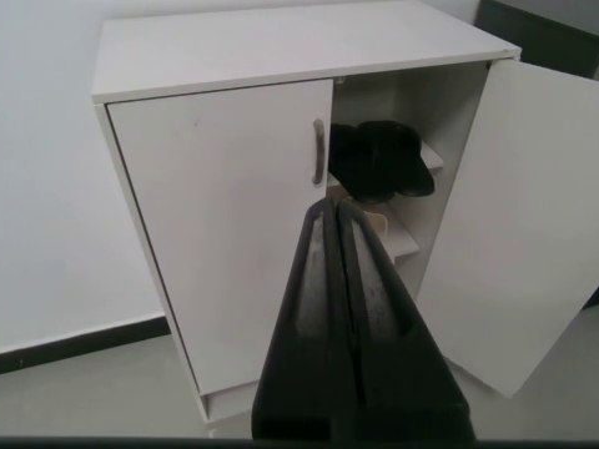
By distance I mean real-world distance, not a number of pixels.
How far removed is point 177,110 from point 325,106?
0.173 m

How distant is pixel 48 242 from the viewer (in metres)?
0.855

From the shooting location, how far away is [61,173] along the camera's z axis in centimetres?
77.1

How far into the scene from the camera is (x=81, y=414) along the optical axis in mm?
984

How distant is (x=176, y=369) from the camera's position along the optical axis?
106.0 centimetres

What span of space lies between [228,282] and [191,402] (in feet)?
1.709

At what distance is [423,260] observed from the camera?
0.861m

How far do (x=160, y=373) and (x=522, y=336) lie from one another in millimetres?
854

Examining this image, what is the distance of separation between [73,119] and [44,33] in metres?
0.139

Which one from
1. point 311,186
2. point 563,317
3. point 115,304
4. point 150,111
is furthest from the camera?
point 115,304

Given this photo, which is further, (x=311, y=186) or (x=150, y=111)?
(x=311, y=186)

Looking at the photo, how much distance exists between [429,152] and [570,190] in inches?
9.69

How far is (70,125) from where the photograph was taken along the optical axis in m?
0.720

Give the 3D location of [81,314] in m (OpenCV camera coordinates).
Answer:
(-0.538, 0.224, 1.012)

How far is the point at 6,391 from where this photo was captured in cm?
101.8

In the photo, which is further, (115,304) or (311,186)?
(115,304)

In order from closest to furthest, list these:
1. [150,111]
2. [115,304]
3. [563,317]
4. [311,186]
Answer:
[150,111] → [311,186] → [563,317] → [115,304]

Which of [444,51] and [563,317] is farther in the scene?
[563,317]

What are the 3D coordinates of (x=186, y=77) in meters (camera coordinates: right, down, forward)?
(-0.120, -0.156, 0.439)

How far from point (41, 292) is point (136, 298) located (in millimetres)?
206

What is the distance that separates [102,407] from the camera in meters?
0.996

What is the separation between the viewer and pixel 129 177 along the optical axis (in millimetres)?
477

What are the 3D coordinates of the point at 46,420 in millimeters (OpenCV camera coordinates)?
(-604, 470, 973)
